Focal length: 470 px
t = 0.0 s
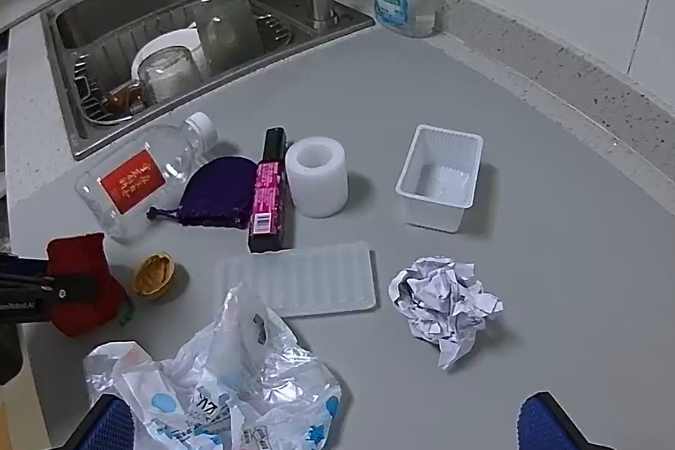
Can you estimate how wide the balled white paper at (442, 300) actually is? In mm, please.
Maybe 51mm.

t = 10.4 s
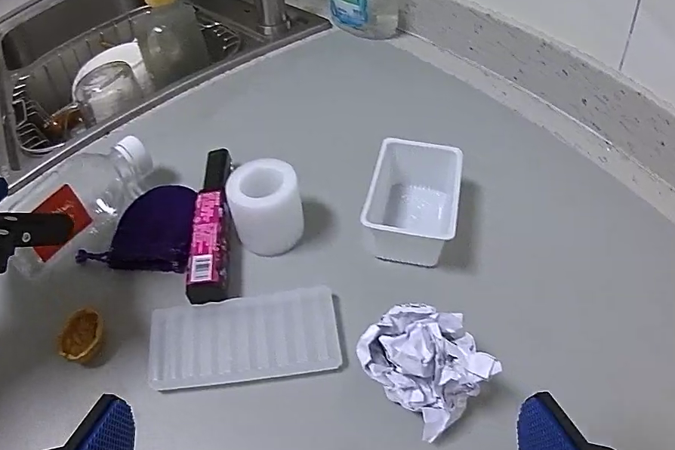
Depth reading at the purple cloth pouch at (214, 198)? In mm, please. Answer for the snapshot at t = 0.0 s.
Around 360mm.

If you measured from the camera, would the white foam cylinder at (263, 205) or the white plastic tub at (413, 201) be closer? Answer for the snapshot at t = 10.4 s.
The white foam cylinder.

